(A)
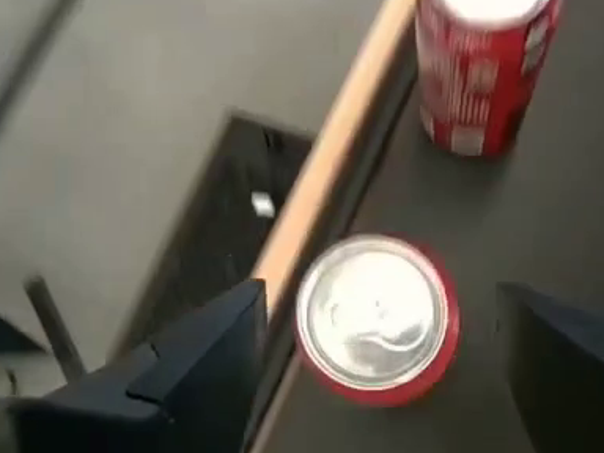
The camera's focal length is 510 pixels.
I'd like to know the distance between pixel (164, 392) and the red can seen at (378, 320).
approx. 141 millimetres
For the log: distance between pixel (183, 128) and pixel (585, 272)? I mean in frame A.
approx. 1173 millimetres
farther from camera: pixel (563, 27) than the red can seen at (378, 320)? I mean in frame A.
yes
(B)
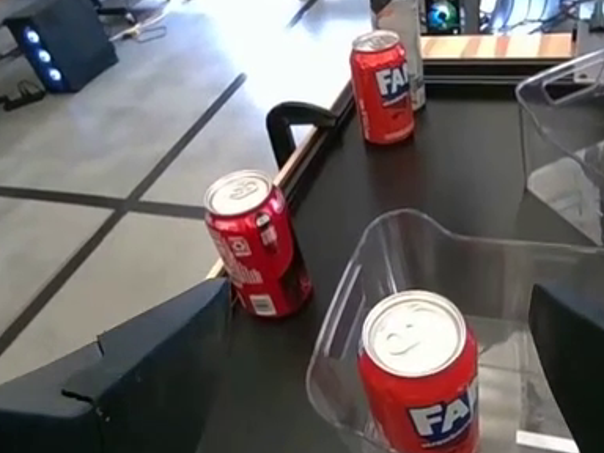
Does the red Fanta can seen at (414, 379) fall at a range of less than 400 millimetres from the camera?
yes
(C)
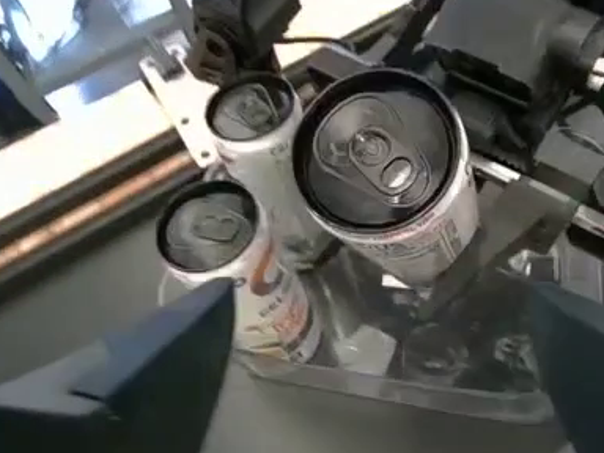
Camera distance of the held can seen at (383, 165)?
approx. 158 millimetres
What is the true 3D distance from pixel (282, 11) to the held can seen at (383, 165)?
approx. 277 millimetres
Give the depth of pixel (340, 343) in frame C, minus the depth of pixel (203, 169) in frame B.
-1782 millimetres
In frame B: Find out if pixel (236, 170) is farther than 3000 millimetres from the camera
no
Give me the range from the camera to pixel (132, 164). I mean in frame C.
approx. 496 millimetres
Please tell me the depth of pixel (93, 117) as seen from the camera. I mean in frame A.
approx. 1391 millimetres
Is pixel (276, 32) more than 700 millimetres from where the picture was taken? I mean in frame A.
yes
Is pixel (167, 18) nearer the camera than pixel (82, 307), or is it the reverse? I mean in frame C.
pixel (82, 307)
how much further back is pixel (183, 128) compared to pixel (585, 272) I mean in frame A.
approx. 1042 millimetres
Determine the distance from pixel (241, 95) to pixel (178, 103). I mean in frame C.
approx. 246 millimetres
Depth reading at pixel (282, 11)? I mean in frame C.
approx. 390 millimetres
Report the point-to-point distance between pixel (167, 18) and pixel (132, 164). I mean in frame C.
approx. 1389 millimetres
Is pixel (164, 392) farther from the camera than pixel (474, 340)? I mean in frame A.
no
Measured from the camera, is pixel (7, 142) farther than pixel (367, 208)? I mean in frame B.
yes
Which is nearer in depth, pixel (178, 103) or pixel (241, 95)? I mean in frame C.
pixel (241, 95)
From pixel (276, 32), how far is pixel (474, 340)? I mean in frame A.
approx. 1205 millimetres
